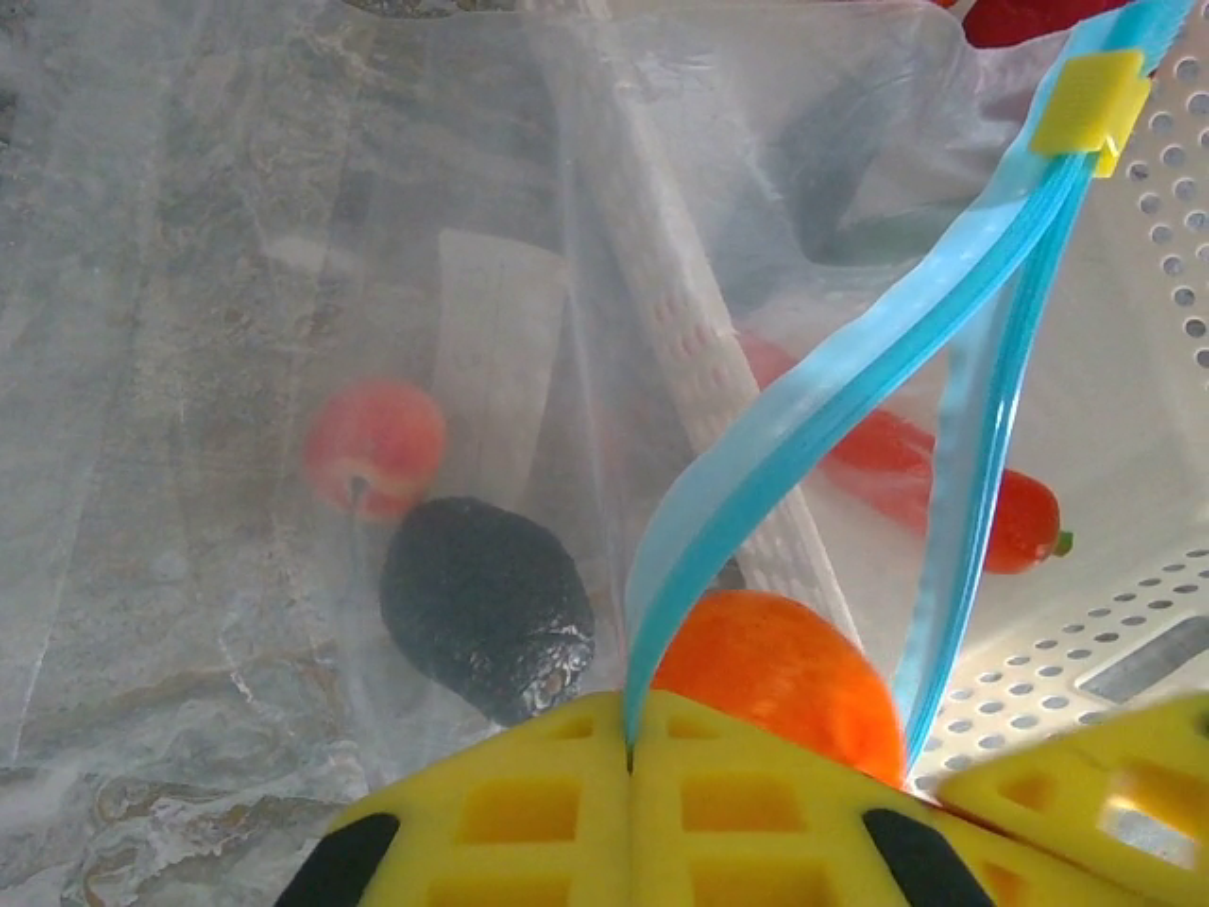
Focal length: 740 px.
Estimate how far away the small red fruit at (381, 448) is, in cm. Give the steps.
Physical size ≈ 4.5 cm
Endpoints: (312, 426), (438, 467)
Apparent size = √((438 - 312)² + (467 - 426)²) = 133 px
Distance = focal length · physical size / apparent size = 740 · 4.5 / 133 = 25.0 cm
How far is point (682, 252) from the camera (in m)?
0.207
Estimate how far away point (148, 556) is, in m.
0.239
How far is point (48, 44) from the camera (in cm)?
24.0
